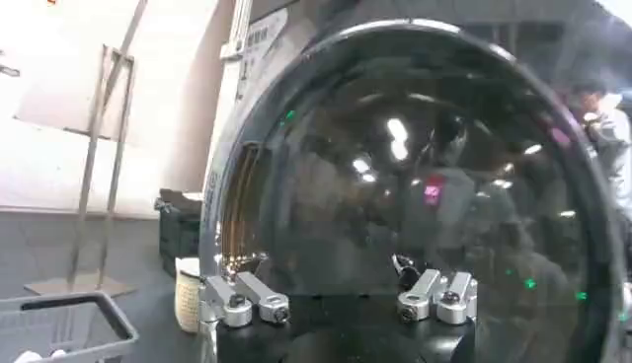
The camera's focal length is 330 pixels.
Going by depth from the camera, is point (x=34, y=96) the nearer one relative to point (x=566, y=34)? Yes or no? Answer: No.
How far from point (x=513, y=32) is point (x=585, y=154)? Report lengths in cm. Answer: 11.0
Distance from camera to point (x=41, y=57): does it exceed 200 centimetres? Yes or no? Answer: No.
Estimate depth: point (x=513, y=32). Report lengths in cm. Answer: 25.8
